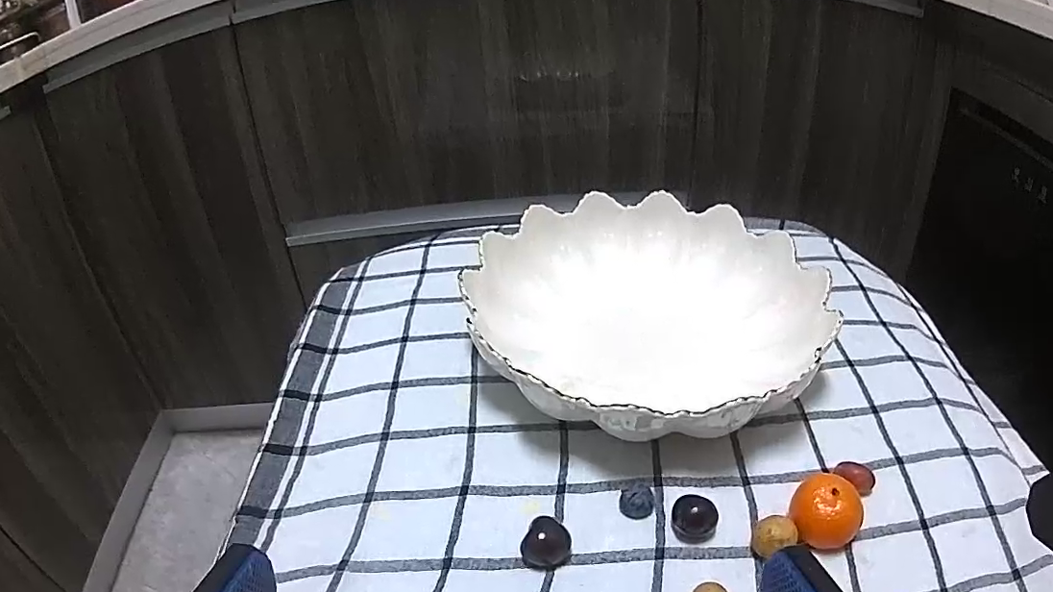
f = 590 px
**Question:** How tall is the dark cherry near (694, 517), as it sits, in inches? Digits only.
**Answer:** 0.7

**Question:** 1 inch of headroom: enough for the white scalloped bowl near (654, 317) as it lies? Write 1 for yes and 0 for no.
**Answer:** 0

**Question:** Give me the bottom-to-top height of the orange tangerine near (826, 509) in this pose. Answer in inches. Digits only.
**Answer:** 1.3

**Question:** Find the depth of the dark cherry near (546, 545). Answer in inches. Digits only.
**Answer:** 12.5

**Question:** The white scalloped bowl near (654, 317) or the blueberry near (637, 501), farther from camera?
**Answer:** white scalloped bowl

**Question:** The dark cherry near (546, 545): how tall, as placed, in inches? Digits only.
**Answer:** 0.7

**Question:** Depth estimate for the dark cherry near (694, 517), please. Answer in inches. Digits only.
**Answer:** 12.6

